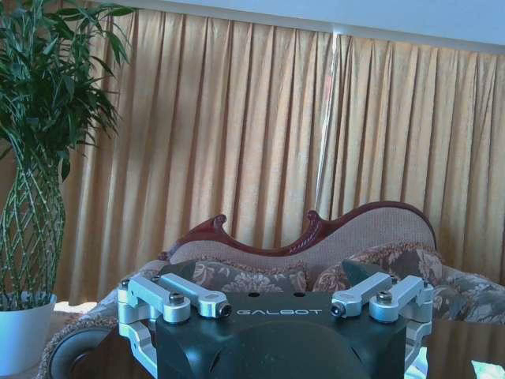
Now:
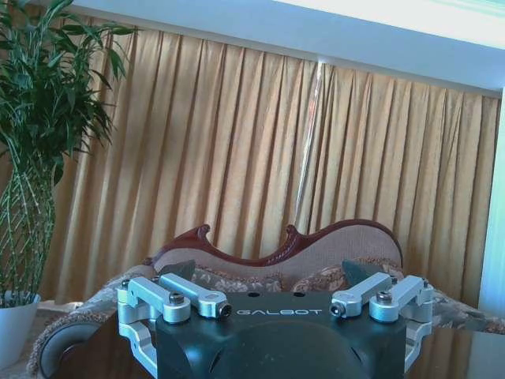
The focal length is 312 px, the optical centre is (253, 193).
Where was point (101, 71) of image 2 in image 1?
[102, 58]
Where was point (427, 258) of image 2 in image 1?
[462, 240]
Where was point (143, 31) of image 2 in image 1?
[144, 11]
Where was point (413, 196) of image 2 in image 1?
[443, 173]
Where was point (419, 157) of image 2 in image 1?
[448, 130]
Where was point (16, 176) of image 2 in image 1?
[22, 173]
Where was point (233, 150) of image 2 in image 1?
[247, 134]
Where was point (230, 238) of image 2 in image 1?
[249, 227]
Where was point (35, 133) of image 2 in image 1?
[36, 126]
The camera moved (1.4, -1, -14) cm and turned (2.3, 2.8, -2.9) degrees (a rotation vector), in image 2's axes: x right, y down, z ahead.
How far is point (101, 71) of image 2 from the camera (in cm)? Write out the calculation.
Match in image 1: (102, 58)
Lens distortion: small
With the camera's turn undone = (102, 58) rotated by (-2.3, -2.8, 2.9) degrees = (92, 62)
Parallax in x = 92 - 101 = -9 px, too small to triangulate
Estimated depth ≈ 244.1 cm
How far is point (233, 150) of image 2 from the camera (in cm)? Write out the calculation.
Match in image 1: (247, 134)
Lens distortion: small
With the camera's turn undone = (247, 134) rotated by (-2.3, -2.8, 2.9) degrees = (234, 146)
Parallax in y = 146 - 150 = -4 px, too small to triangulate
Estimated depth ≈ 256.5 cm
